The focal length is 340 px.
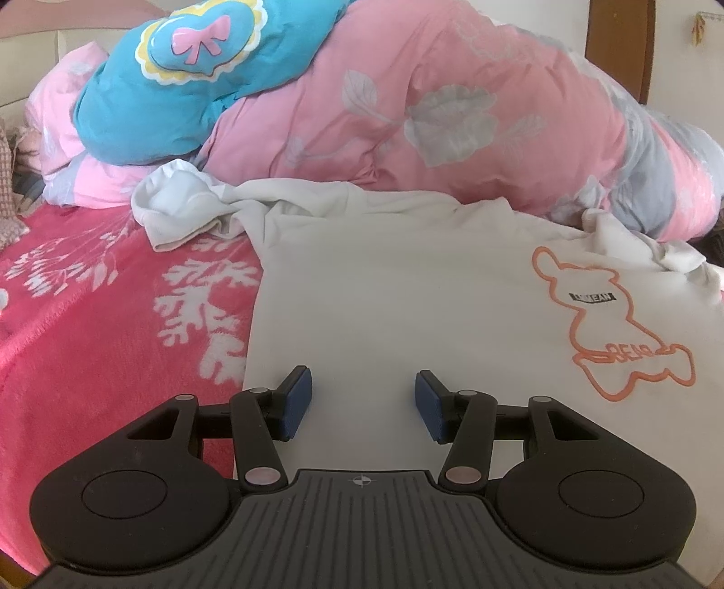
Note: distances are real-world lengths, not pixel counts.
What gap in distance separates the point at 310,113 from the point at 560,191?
31.1 cm

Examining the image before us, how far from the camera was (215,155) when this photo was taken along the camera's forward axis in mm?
346

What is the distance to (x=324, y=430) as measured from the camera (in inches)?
5.18

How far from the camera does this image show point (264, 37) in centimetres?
23.9

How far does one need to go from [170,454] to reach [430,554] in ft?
0.195

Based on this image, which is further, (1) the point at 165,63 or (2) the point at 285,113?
(2) the point at 285,113

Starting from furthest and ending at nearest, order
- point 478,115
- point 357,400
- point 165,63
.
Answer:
point 478,115
point 165,63
point 357,400

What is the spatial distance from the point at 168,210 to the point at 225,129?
127 millimetres

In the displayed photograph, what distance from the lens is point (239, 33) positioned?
22.5 cm

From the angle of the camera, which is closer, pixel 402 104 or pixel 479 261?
pixel 479 261

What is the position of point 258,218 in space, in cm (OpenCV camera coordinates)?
(-8.9, -6.9, 26.9)

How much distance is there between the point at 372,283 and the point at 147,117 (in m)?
0.298

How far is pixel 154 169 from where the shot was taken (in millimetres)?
326

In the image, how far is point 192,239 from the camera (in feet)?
0.851

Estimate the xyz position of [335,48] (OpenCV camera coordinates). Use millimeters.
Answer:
(-30, -252, 271)

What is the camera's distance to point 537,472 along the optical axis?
0.060 metres

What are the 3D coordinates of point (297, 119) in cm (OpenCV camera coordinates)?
(-7.2, -19.4, 32.3)

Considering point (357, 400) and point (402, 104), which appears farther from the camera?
point (402, 104)

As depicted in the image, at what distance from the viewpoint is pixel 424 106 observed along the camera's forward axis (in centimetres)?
31.6

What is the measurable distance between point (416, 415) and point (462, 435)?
2.48 inches

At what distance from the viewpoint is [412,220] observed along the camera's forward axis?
30.0cm

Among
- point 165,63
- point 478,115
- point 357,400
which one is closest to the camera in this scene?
point 357,400

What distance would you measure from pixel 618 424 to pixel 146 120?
0.467m
